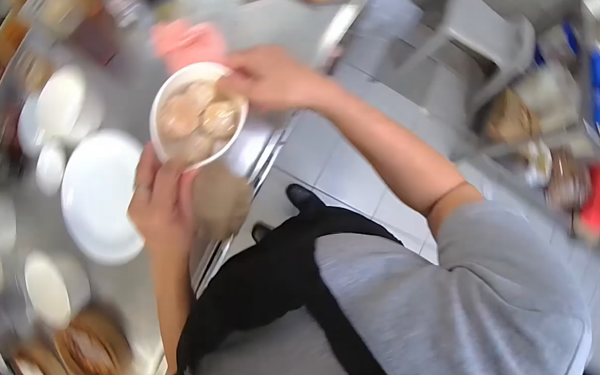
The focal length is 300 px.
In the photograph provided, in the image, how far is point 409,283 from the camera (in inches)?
7.82

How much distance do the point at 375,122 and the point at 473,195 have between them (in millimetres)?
138

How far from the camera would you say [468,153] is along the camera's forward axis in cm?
127.5

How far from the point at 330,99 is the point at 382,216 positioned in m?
1.132

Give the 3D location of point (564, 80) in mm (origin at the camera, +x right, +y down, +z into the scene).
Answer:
(1113, -429, 850)

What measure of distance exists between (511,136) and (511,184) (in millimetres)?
292

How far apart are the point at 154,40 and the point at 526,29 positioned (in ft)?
4.408

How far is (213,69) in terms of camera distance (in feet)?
0.968

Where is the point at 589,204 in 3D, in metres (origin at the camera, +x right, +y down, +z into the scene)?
(1.398, 0.137, 0.966)

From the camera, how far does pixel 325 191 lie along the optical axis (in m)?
1.326

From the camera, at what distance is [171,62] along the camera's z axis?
425 mm

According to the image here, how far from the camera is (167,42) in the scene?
41.1cm

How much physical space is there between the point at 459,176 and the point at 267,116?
0.282m

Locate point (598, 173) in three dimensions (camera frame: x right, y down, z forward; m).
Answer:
(1.378, -0.015, 0.882)

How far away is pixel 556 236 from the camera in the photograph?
132.0 cm

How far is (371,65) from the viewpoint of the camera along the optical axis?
1.353 meters

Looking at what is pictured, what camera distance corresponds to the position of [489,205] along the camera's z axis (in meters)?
0.231

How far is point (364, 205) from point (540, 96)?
0.990 meters
